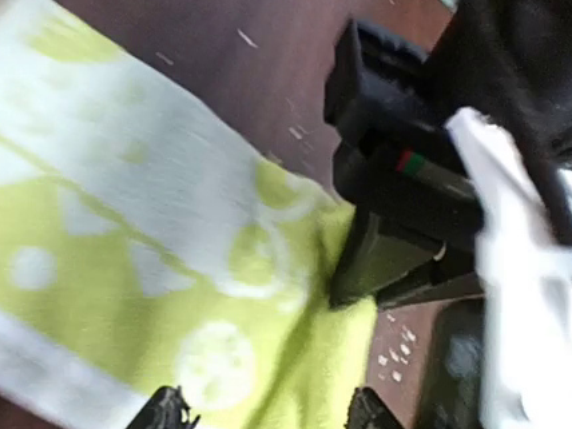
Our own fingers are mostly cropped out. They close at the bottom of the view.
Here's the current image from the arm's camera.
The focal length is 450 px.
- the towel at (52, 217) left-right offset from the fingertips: Left by 7cm
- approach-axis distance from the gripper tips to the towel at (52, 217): 6cm
